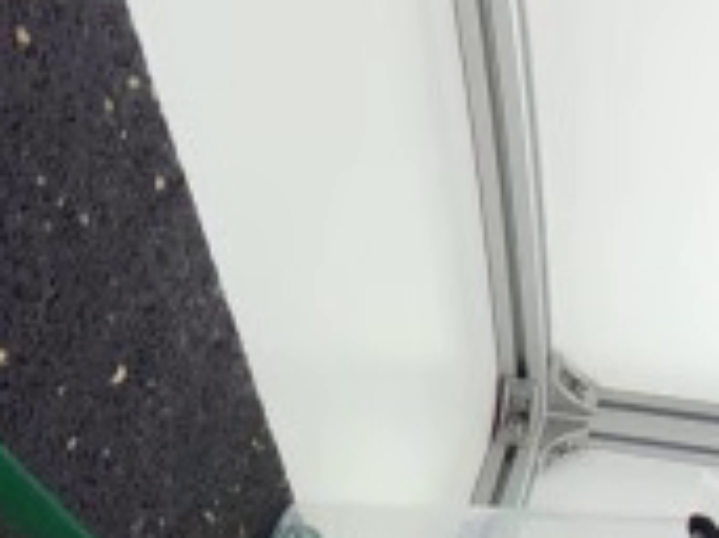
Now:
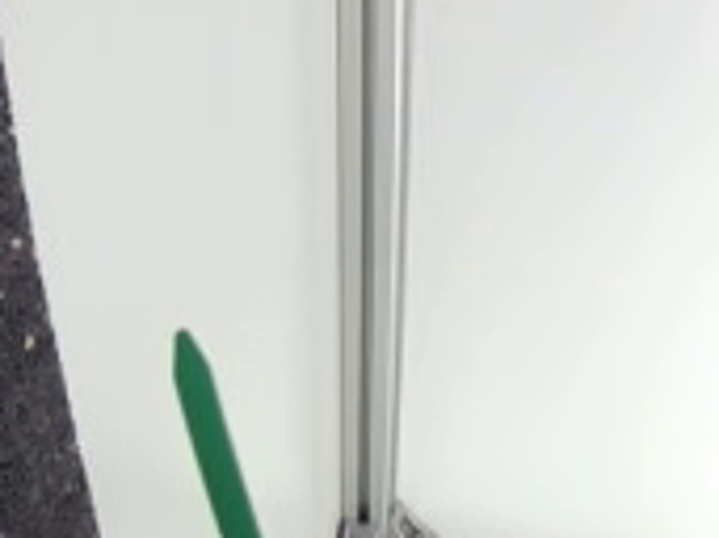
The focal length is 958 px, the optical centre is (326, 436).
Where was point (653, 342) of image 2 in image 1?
out of view
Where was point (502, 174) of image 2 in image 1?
[624, 5]
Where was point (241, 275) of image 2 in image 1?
[366, 121]
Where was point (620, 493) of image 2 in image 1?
out of view
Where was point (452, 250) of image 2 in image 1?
[583, 88]
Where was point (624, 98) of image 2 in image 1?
out of view
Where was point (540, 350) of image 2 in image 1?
[685, 184]
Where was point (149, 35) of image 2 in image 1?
out of view
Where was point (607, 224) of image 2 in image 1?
out of view
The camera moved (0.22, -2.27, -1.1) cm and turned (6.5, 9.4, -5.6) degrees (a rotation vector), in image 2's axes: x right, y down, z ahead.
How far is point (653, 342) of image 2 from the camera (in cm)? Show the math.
In image 1: out of view, so can't triangulate
Depth ≈ 67.2 cm
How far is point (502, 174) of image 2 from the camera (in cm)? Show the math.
In image 1: (624, 5)
Lens distortion: too large to triangulate
Depth ≈ 62.9 cm
